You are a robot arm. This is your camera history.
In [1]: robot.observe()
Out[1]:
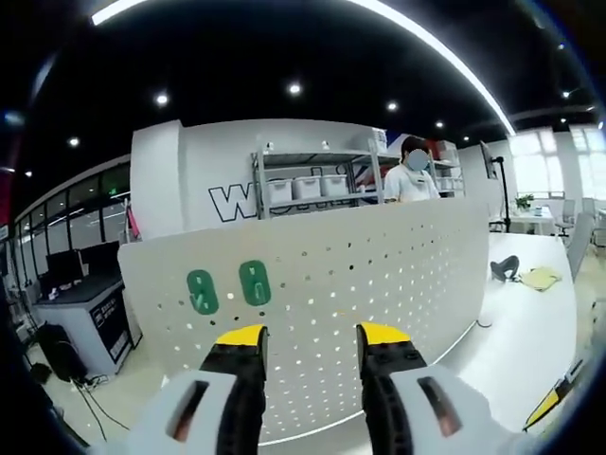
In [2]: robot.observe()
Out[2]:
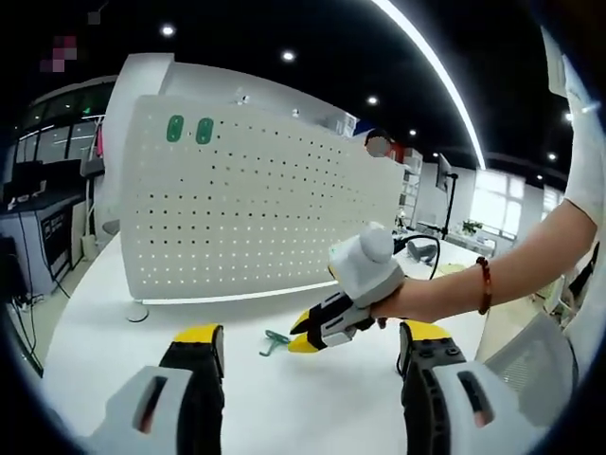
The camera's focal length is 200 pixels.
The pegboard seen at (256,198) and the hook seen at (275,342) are 250 mm apart.
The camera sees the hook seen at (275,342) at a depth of 284 mm.
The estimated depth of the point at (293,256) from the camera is 433 mm.
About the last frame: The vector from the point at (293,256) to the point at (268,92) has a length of 2993 mm.
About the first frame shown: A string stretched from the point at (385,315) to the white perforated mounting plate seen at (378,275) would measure 62 mm.
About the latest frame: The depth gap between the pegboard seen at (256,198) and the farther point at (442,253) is 738 mm.
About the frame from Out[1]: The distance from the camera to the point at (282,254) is 186 mm.
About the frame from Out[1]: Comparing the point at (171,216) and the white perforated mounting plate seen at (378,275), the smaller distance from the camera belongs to the white perforated mounting plate seen at (378,275).
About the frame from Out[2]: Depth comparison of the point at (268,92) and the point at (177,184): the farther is the point at (268,92).
